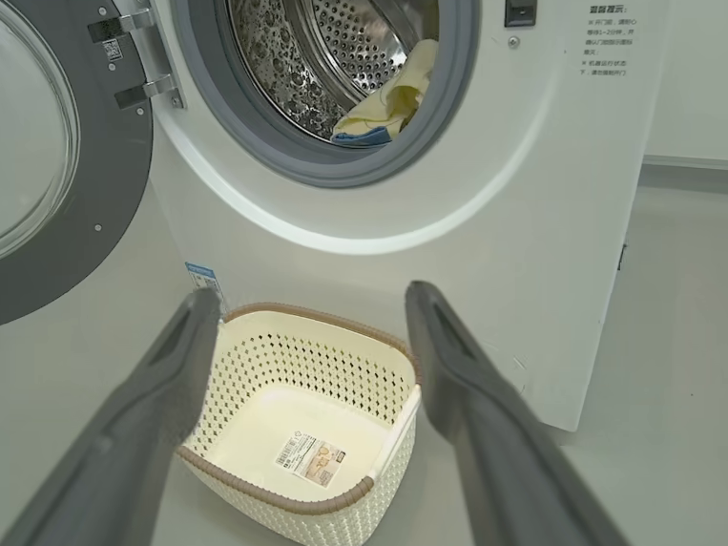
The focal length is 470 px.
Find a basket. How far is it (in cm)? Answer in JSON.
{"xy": [296, 448], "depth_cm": 59.2}
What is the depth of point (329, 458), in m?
0.571
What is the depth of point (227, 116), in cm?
55.0
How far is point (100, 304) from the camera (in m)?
0.964
